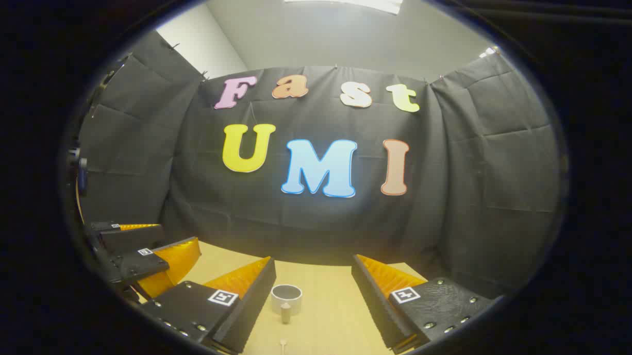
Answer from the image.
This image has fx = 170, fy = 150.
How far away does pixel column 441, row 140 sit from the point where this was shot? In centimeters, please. 74.4 cm.
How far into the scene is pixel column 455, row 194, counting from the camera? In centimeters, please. 61.7 cm.
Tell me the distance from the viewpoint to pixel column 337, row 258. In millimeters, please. 730 mm.
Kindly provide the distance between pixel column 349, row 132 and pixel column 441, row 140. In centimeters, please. 56.9 cm.
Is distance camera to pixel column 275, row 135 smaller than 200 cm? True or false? True.
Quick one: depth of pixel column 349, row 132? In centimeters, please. 82.7 cm.
